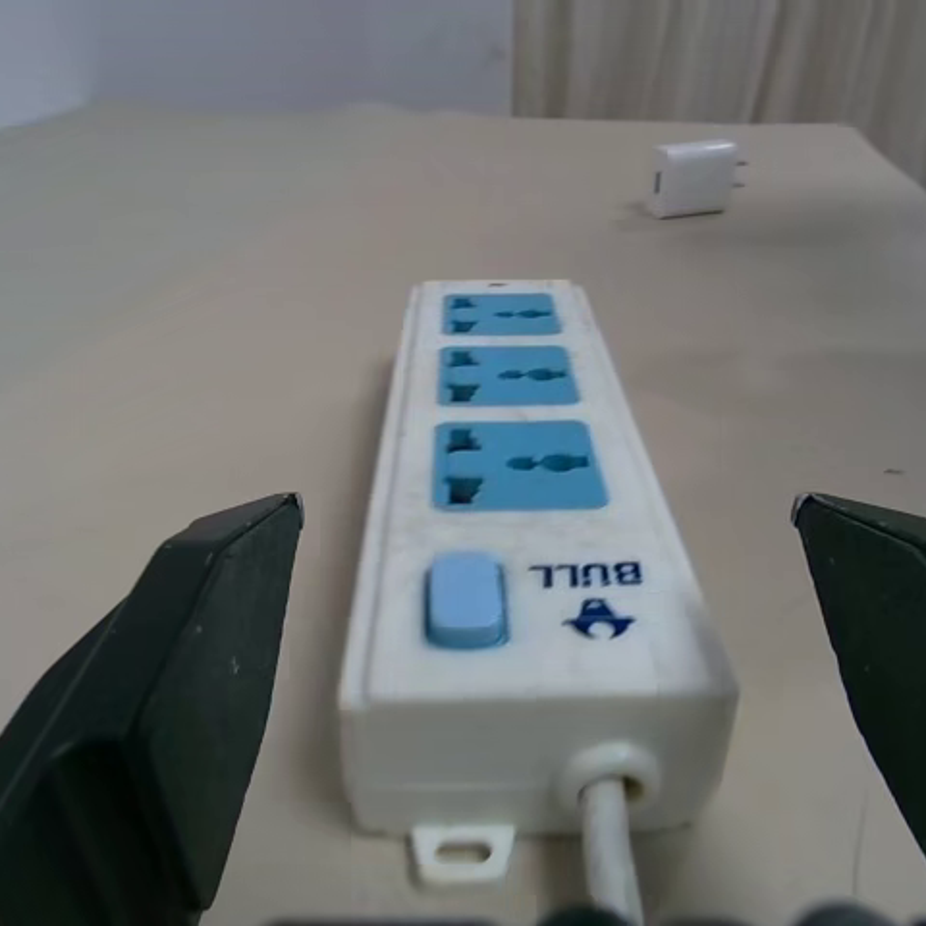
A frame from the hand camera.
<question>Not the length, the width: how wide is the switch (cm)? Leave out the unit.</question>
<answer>1.2</answer>
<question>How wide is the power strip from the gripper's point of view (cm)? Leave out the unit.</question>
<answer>5.7</answer>
